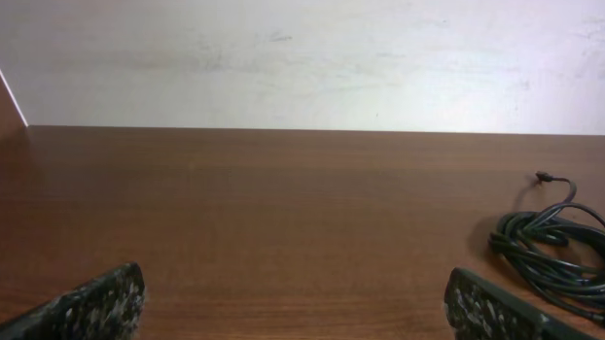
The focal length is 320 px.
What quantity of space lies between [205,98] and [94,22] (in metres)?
0.21

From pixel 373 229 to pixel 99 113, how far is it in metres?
0.56

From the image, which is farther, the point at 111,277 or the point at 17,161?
the point at 17,161

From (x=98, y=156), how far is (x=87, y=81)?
0.545 ft

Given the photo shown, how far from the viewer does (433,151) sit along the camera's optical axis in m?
0.56

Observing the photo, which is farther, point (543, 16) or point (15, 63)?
point (15, 63)

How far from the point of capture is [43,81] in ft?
1.90

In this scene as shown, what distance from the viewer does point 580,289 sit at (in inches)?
10.90

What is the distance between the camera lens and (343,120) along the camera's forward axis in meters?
0.62

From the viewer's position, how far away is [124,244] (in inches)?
13.71

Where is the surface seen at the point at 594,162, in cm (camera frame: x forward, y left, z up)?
(53.1, -49.5, 1.2)

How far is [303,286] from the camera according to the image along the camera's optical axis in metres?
0.30

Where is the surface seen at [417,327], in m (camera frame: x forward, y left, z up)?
(0.269, -0.099, -0.135)

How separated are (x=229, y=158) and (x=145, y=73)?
234 mm

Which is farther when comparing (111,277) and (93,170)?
(93,170)

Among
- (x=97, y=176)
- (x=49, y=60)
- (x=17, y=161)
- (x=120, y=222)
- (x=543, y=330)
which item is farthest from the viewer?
(x=49, y=60)

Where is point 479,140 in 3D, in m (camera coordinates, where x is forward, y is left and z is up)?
(0.601, -0.337, 0.057)

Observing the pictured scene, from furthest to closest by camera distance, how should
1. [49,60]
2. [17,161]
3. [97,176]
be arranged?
[49,60] > [17,161] > [97,176]

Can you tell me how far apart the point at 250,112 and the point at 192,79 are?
12.1 cm

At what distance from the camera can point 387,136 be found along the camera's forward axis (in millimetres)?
608

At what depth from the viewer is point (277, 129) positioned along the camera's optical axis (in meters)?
0.63

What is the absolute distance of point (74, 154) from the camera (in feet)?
1.72

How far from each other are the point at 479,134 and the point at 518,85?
0.11 metres
